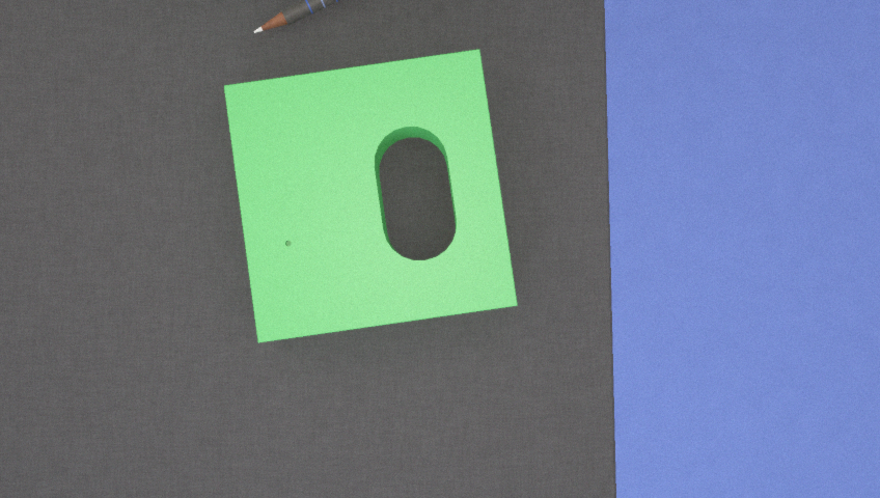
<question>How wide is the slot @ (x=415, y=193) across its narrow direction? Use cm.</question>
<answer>5.1 centimetres.</answer>
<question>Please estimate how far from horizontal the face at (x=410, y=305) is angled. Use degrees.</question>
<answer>0 degrees.</answer>
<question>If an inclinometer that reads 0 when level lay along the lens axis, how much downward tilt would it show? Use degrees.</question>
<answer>88 degrees.</answer>
